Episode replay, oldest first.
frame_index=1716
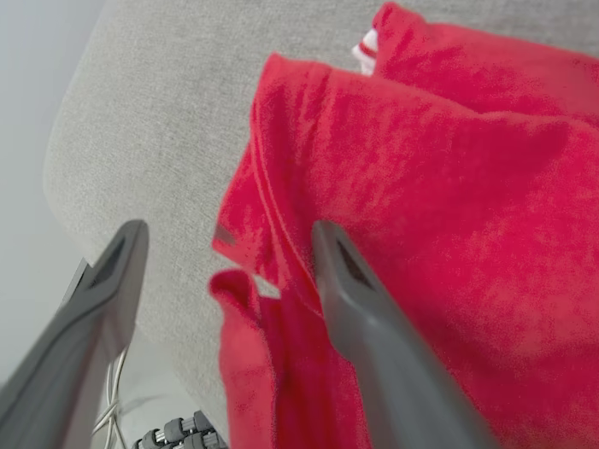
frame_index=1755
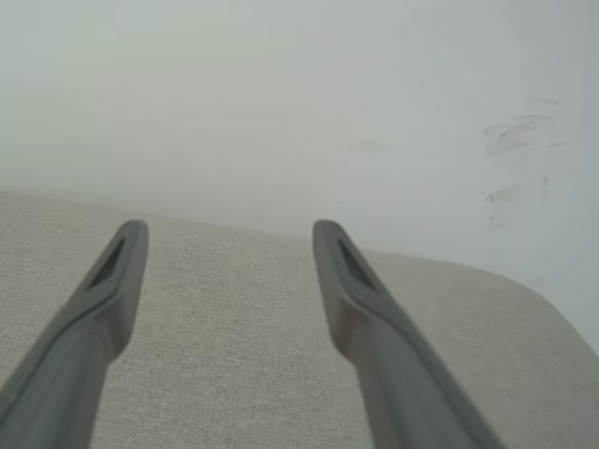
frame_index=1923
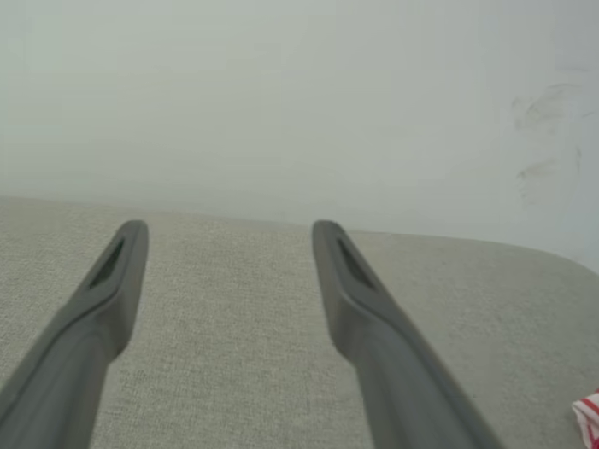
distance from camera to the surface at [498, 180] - 655 millimetres
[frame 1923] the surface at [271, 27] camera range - 540 millimetres
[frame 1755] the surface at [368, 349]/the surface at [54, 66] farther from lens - the surface at [54, 66]
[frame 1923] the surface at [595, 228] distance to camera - 696 millimetres
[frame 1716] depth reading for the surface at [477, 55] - 129 millimetres
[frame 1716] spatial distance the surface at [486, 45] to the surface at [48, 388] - 141 millimetres
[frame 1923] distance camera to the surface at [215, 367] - 273 millimetres
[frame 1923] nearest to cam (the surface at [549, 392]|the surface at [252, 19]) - the surface at [549, 392]
